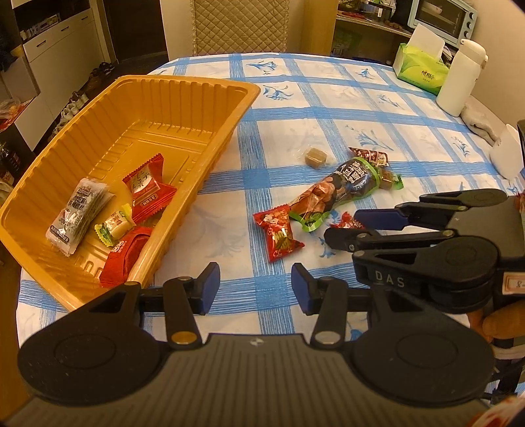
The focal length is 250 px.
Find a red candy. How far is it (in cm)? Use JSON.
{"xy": [279, 234], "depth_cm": 19.6}
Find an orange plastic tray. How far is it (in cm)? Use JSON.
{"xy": [184, 86], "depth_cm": 26.1}
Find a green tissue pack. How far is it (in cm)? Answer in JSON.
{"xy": [420, 66], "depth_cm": 39.1}
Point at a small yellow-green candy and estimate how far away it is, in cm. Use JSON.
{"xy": [115, 227], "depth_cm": 20.0}
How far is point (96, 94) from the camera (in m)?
1.838
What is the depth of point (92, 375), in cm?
3.8
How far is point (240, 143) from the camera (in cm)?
28.3
